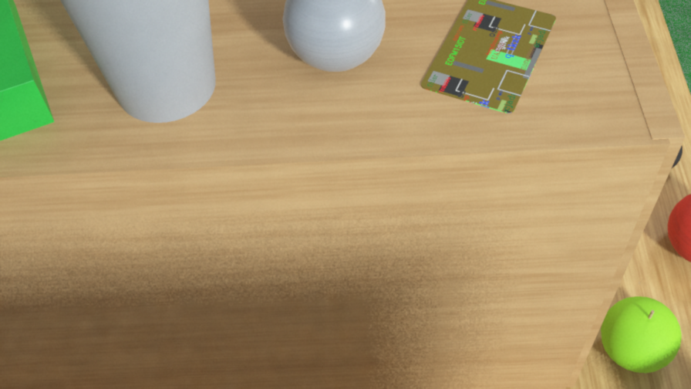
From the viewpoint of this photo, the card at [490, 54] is 18.1 inches away.
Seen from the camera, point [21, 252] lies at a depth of 18.9 inches.
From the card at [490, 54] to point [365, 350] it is 9.8 inches.
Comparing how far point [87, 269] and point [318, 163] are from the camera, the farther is point [87, 269].
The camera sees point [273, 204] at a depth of 17.7 inches.
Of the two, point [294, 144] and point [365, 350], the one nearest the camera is point [294, 144].
